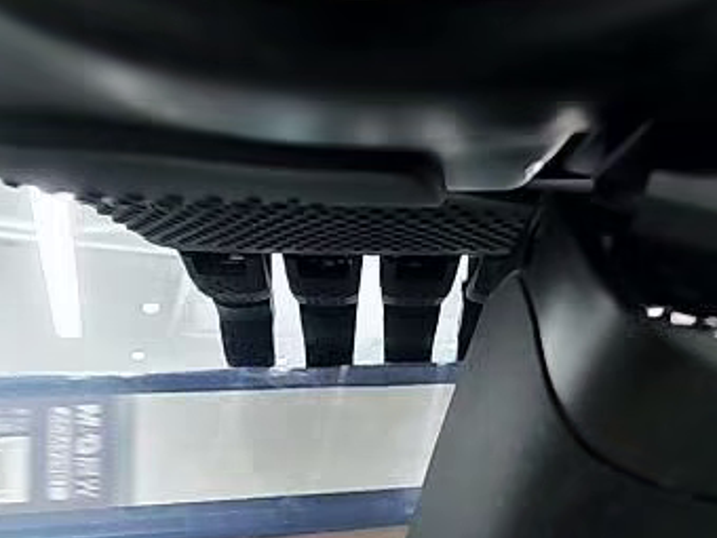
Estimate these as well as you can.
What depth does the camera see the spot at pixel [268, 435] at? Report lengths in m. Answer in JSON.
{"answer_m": 0.13}
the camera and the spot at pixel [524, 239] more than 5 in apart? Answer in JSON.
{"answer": false}
